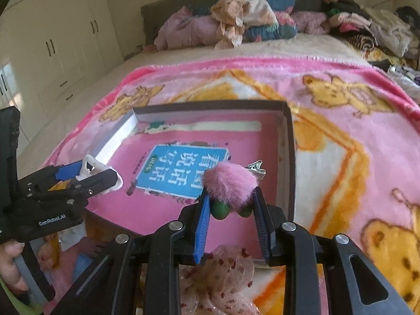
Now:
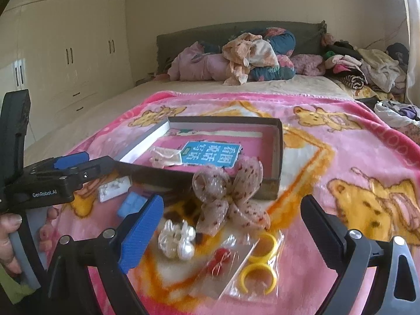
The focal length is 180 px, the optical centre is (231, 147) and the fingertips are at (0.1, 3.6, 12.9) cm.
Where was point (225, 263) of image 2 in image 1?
out of view
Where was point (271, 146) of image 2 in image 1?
[274, 148]
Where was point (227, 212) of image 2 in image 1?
[198, 305]
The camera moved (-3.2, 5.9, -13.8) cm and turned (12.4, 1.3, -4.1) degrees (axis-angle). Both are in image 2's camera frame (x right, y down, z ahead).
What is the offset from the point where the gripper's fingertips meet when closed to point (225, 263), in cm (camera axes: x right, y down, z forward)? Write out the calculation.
In image 1: out of view, so can't triangulate
Estimated depth: about 15.0 cm
Right of the camera: about -0.7 cm
Down from the camera: about 11.4 cm
Offset = (right, down, depth) - fingertips = (-0.7, 11.4, 15.0) - (0.1, 3.6, 12.9) = (-0.8, 7.8, 2.1) cm
If I closed now, would that point be between the fingertips? no
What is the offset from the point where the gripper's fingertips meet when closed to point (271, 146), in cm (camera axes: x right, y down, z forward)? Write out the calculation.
In image 1: (274, 148)
Lens distortion: small
With the camera's turn undone = (274, 148) rotated by (-12.4, -1.3, 4.1) degrees = (269, 191)
Parallax in y = 191 - 146 = 45 px
Pixels from centre = 191 - 147 = 44 px
Depth = (focal length * move down - pixels from centre * move ahead) / parallax = (180 * 5.9 - 44 * (-13.8)) / 45 = (1062 - (-607.2)) / 45 = 1669.2 / 45 = 37.1 cm
Right of the camera = (x - centre x) * depth / focal length = (271 - 231) * 37.1 / 180 = 8.2 cm
Down from the camera = (y - centre y) * depth / focal length = (146 - 147) * 37.1 / 180 = -0.2 cm
Offset = (right, down, depth) - fingertips = (8.2, -0.2, 37.1) - (0.1, 3.6, 12.9) = (8.1, -3.8, 24.2) cm
If I closed now, would that point be between the fingertips? no
